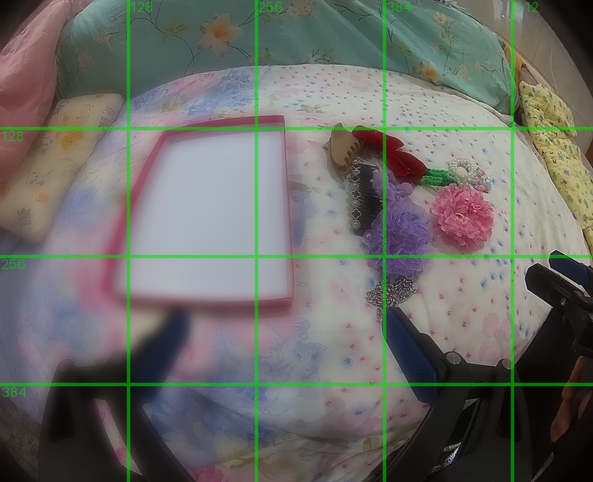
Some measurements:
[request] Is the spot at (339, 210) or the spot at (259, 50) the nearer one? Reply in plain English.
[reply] The spot at (339, 210) sits closer.
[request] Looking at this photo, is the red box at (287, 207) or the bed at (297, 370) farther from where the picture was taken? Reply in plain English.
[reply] The red box sits farther back.
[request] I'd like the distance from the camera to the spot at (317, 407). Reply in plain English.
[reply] I'd say 16.4 centimeters.
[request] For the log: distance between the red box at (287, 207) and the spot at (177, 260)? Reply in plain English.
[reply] My estimate is 13.7 centimeters.
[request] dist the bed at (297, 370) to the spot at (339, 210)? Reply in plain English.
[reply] Close to 18.6 centimeters.
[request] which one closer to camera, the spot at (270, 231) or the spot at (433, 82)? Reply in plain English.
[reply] Going with the spot at (270, 231).
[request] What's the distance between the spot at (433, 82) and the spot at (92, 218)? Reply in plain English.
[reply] That's roughly 89.2 centimeters.
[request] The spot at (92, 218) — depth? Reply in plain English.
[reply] 26.7 centimeters or so.
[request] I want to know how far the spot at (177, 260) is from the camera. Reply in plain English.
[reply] Estimated at 23.7 centimeters.
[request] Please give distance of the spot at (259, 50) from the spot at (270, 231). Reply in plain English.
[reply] Around 45.7 centimeters, point to point.
